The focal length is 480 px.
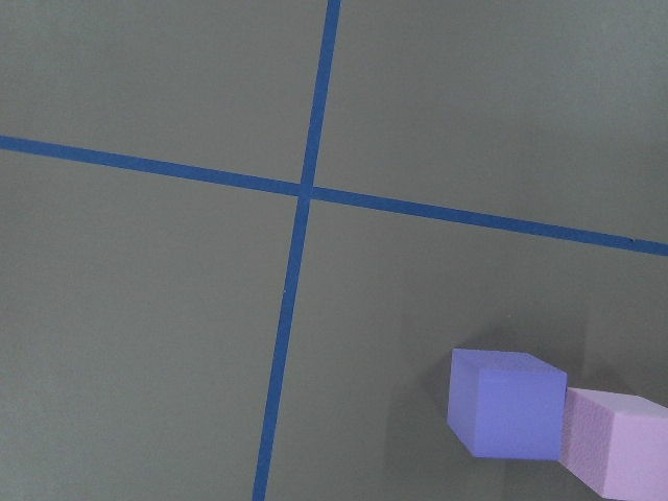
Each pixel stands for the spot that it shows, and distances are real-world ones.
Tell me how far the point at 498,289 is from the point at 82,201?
0.326m

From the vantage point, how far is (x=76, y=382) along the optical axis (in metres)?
0.364

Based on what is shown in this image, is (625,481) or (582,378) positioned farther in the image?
(582,378)

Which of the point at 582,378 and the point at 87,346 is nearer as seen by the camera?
the point at 87,346

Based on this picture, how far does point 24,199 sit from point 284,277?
20.1 cm

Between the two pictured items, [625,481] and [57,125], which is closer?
[625,481]

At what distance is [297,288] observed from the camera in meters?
0.374

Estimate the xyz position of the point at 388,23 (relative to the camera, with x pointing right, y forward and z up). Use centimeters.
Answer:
(4.2, 37.3, 17.7)

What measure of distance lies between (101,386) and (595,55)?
0.463m

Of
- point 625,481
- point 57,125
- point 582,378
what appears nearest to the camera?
point 625,481

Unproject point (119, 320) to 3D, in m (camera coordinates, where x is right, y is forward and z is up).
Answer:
(-0.162, 0.365, -0.052)

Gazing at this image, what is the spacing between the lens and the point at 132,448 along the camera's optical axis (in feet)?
1.209

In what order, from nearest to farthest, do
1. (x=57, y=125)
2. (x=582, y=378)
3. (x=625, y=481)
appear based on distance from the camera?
(x=625, y=481), (x=57, y=125), (x=582, y=378)

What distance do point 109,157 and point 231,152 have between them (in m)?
0.091

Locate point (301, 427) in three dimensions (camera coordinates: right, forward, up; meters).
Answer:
(-0.026, 0.376, -0.136)

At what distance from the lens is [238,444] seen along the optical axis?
0.373 m

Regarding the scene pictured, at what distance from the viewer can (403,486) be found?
0.383 metres

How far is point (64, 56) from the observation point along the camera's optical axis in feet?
1.176

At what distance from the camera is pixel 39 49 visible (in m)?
0.357

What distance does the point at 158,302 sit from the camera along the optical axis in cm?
36.7

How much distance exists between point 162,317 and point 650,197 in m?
0.398

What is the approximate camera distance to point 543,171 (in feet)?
1.260

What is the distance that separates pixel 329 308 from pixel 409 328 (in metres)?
0.065
